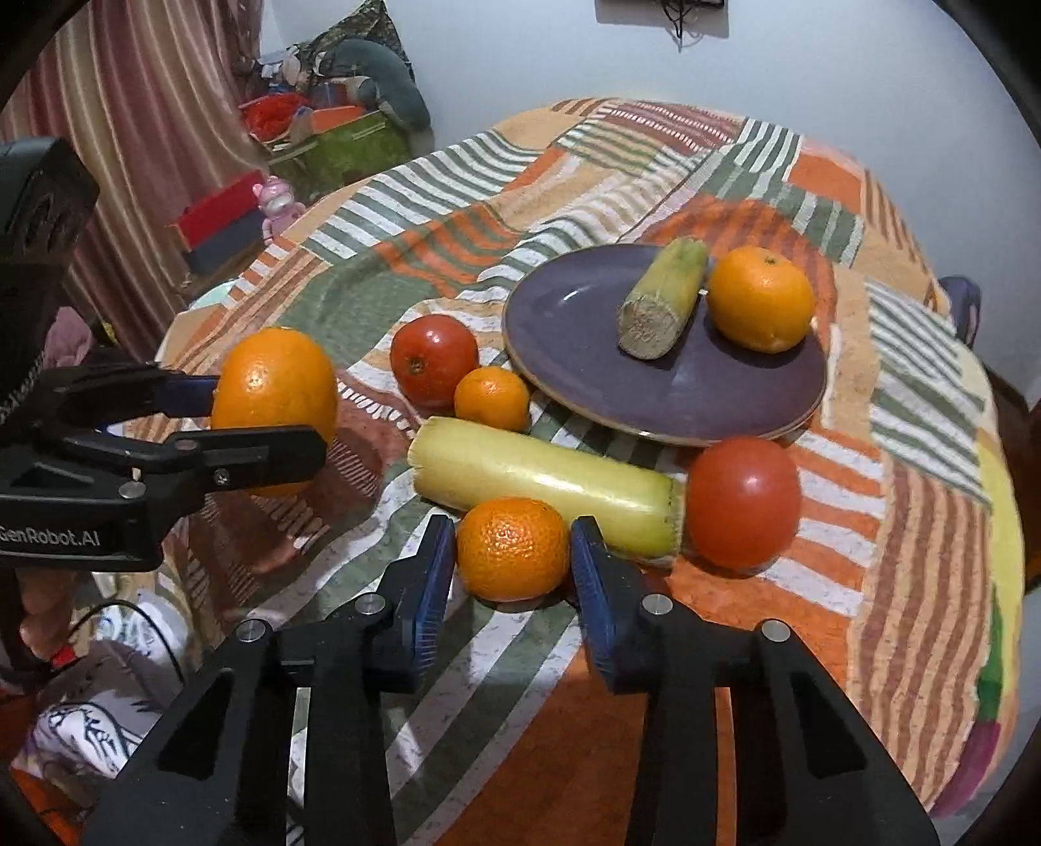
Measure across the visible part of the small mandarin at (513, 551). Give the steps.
True size ≈ 3.2 cm
Opposite edges: (513, 496), (513, 602)
Size in the image = 602 - 496 = 106 px
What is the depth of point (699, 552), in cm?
13.8
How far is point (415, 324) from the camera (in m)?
0.187
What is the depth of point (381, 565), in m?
0.140
